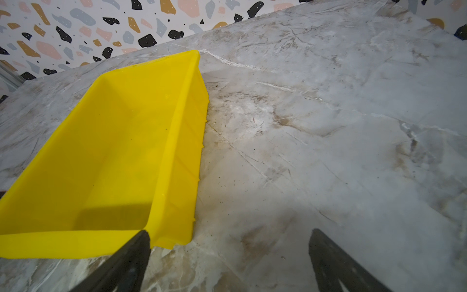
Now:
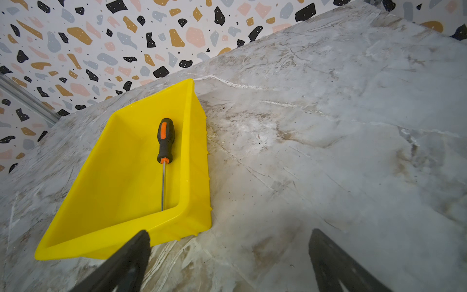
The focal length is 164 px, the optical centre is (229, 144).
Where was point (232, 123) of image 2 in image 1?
[225, 103]
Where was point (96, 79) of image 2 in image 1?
[69, 41]
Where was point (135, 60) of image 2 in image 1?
[117, 22]
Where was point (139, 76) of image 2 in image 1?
[122, 43]
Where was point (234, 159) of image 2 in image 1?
[226, 142]
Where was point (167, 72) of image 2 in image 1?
[154, 42]
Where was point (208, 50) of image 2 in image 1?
[202, 22]
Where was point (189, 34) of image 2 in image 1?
[181, 0]
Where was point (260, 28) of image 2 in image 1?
[261, 4]
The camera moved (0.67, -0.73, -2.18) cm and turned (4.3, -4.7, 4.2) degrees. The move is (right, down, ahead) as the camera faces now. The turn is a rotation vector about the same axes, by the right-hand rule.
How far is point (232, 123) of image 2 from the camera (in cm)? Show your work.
In image 1: (225, 103)
Lens distortion: small
Without the rotation = (225, 103) rotated by (-4.3, 4.7, -4.2) degrees = (236, 116)
Disparity in y = 116 - 123 = -7 px, too small to triangulate
Depth by eye ≈ 30.3 cm
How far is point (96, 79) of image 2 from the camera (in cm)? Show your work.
In image 1: (69, 41)
Lens distortion: small, but non-square pixels can throw off triangulation
Depth by eye ≈ 60.6 cm
